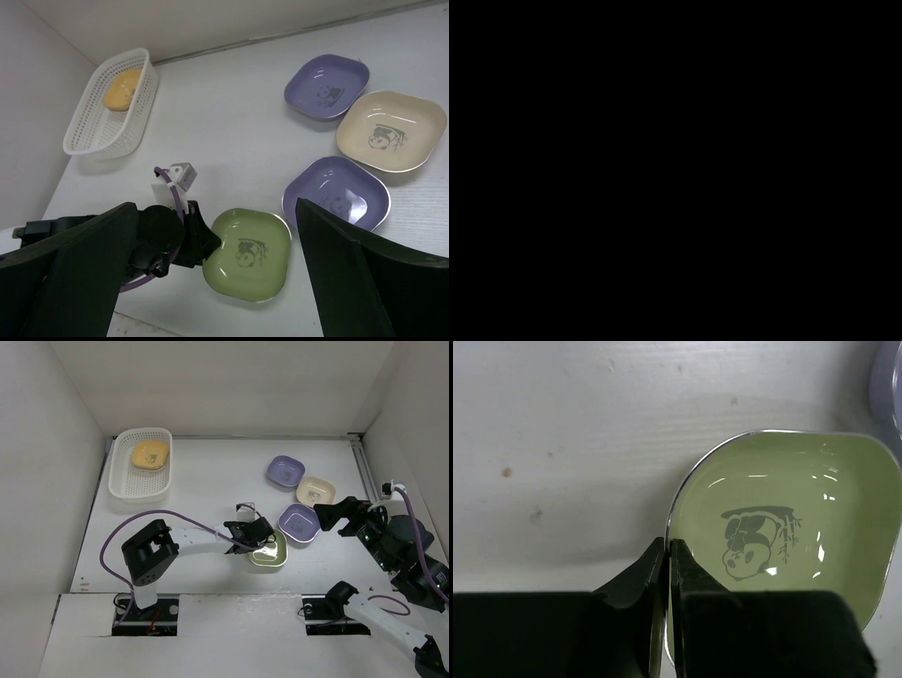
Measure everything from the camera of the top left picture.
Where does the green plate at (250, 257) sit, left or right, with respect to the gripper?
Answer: right
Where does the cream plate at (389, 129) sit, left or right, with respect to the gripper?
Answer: right
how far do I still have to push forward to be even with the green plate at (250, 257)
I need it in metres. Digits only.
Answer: 0.110
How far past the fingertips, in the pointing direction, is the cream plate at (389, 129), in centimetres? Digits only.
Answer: 27.9
